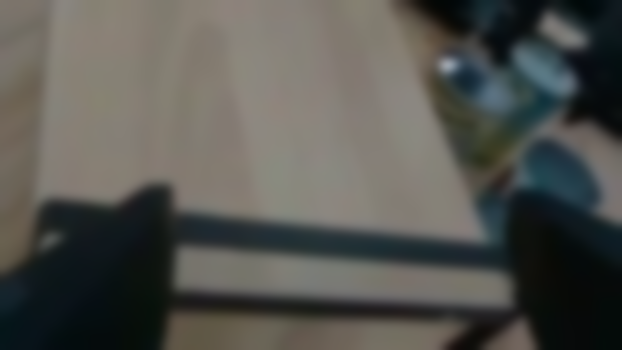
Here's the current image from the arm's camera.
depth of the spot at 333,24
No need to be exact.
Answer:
~37 cm
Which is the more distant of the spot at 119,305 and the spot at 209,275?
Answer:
The spot at 209,275
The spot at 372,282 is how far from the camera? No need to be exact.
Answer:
~25 cm
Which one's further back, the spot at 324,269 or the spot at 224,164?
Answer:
The spot at 224,164
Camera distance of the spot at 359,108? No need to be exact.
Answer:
~34 cm
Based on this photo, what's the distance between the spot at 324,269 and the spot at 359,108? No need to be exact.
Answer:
~12 cm
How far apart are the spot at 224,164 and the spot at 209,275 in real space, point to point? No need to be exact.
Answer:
~6 cm
